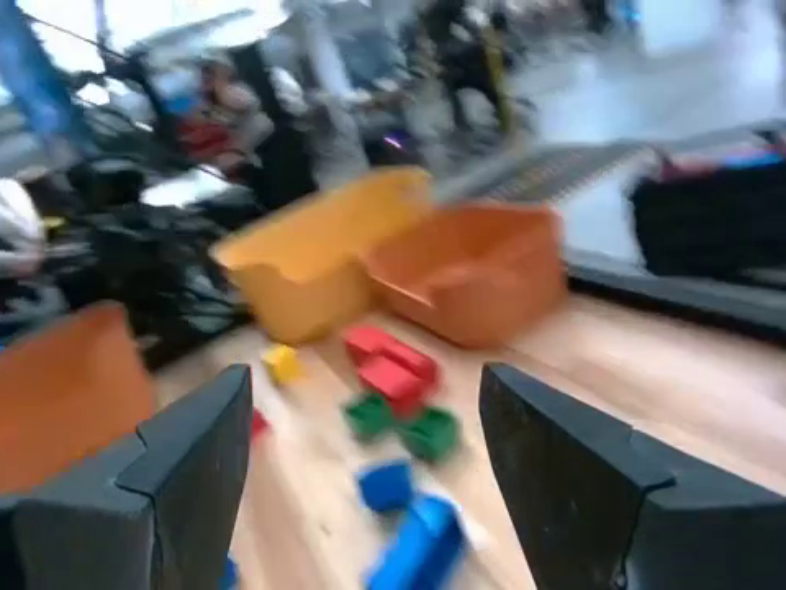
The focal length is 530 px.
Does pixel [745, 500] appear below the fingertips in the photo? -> yes
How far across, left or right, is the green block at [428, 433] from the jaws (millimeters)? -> right by 67mm
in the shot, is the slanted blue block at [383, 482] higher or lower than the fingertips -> lower
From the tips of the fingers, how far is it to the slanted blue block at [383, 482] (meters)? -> 0.246m
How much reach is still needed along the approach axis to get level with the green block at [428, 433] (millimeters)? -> 219mm
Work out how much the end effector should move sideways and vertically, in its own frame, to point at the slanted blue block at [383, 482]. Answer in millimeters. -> right by 32mm / down by 170mm
